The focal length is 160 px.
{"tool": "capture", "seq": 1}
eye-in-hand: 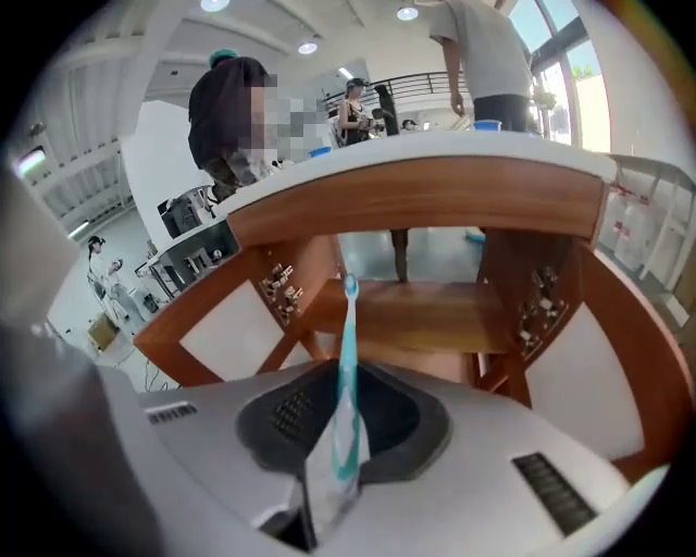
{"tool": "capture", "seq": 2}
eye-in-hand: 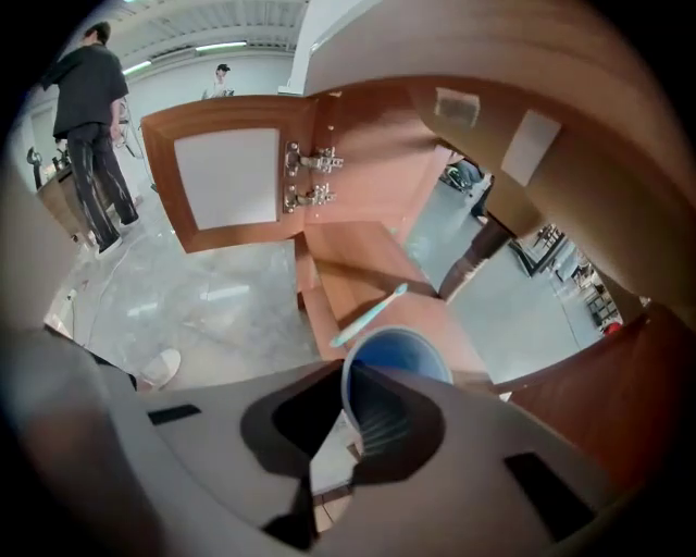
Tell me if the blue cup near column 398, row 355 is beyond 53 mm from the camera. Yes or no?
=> Yes
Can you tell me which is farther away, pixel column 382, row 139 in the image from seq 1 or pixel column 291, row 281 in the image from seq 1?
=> pixel column 291, row 281 in the image from seq 1
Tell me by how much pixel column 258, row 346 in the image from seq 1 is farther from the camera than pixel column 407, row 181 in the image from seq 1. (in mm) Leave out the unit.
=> 171
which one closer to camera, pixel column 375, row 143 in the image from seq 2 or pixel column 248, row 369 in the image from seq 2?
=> pixel column 375, row 143 in the image from seq 2
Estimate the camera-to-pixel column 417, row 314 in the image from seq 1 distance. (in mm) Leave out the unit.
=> 384
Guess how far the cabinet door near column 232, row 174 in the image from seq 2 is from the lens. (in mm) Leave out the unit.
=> 211
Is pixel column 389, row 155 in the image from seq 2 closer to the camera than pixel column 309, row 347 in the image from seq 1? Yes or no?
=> Yes
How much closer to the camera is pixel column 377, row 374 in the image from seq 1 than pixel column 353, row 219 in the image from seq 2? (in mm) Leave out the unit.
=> 325
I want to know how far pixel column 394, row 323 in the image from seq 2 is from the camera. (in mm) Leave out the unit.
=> 262
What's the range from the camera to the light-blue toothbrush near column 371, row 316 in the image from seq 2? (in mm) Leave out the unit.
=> 257
